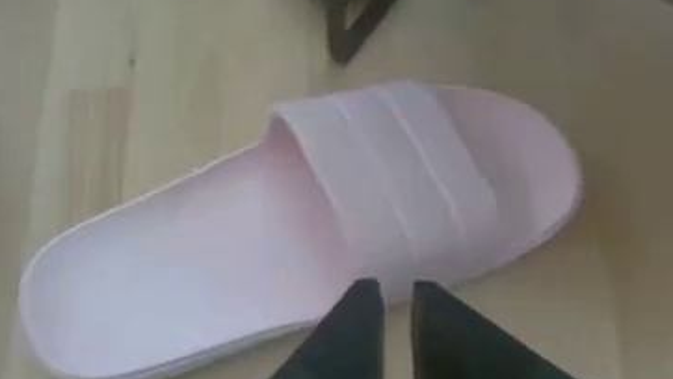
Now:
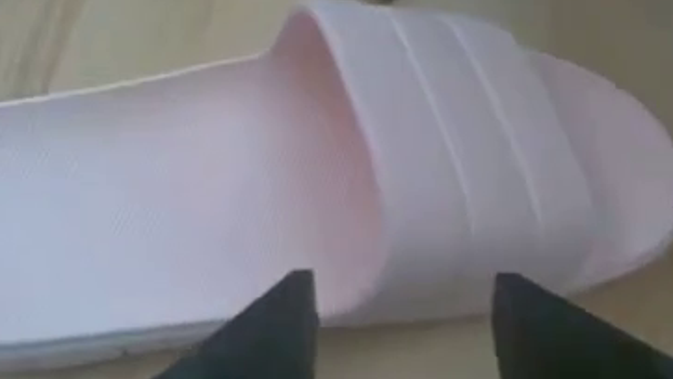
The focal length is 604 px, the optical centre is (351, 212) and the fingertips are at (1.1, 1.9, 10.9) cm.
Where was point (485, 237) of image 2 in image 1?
[422, 254]
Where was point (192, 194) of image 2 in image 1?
[236, 251]
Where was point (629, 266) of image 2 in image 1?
[538, 240]
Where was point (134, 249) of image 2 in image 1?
[208, 295]
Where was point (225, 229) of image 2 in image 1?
[263, 269]
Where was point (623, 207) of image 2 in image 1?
[529, 197]
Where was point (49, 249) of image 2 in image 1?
[156, 307]
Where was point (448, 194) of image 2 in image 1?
[392, 229]
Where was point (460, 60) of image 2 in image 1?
[395, 125]
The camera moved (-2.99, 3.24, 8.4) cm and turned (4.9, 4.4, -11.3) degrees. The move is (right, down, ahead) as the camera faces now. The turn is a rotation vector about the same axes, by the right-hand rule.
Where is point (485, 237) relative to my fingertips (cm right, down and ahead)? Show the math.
Same point in image 1: (422, 254)
Lens distortion: small
Without the rotation = (422, 254) rotated by (-4.9, -4.4, 11.3) degrees = (361, 314)
Parallax in x = 361 - 485 = -124 px
Pixels from centre = 361 - 351 = 10 px
Depth = (focal length × move right - pixels from centre × move ahead) / parallax = (604 × (-2.99) - 10 × 8.4) / (-124) = (-1805.96 - 84) / (-124) = -1889.96 / (-124) = 15.2 cm
Right of the camera = (x - centre x) × depth / focal length = (485 - 351) × 15.2 / 604 = 3.4 cm
Down from the camera = (y - centre y) × depth / focal length = (237 - 212) × 15.2 / 604 = 0.6 cm
From the fingertips = (right, down, depth) - fingertips = (3.4, 0.6, 15.2) - (1.1, 1.9, 10.9) = (2.3, -1.3, 4.3) cm
Would the fingertips close on that exact spot? no
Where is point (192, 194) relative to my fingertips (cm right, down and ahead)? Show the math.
Same point in image 1: (236, 251)
Lens distortion: small
Without the rotation = (236, 251) rotated by (-4.9, -4.4, 11.3) degrees = (176, 276)
Parallax in y = 276 - 194 = 82 px
Pixels from centre = 276 - 212 = 64 px
Depth = (focal length × move down - pixels from centre × move ahead) / parallax = (604 × 3.24 - 64 × 8.4) / 82 = (1956.96 - 537.6) / 82 = 1419.36 / 82 = 17.3 cm
Right of the camera = (x - centre x) × depth / focal length = (192 - 351) × 17.3 / 604 = -4.6 cm
Down from the camera = (y - centre y) × depth / focal length = (194 - 212) × 17.3 / 604 = -0.5 cm
From the fingertips = (right, down, depth) - fingertips = (-4.6, -0.5, 17.3) - (1.1, 1.9, 10.9) = (-5.7, -2.4, 6.4) cm
Would the fingertips close on that exact spot? no
